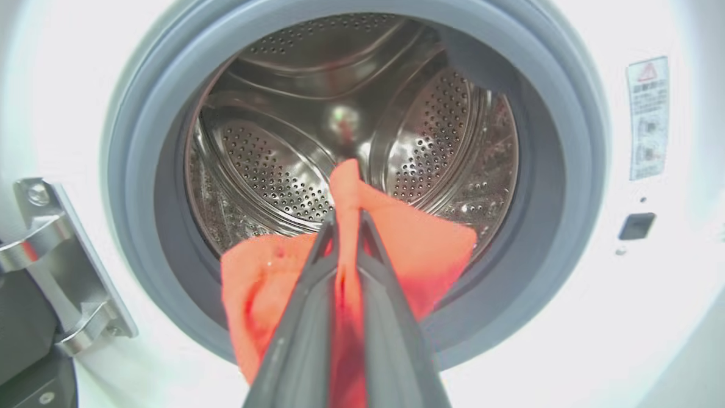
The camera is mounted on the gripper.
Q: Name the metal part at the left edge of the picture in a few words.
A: A door hinge
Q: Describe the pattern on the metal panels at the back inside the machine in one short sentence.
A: The metal panels are dotted with many small round holes.
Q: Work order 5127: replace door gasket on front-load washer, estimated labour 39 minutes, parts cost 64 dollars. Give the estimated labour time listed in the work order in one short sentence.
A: The estimated labour time is 39 minutes.
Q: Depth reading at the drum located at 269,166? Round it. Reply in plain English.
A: Relative to the camera, the drum located at 269,166 sits at a depth of 0.60 m.
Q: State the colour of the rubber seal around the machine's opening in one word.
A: Grey
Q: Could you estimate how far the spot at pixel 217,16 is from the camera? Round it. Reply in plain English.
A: The spot at pixel 217,16 is at a depth of 0.14 m.
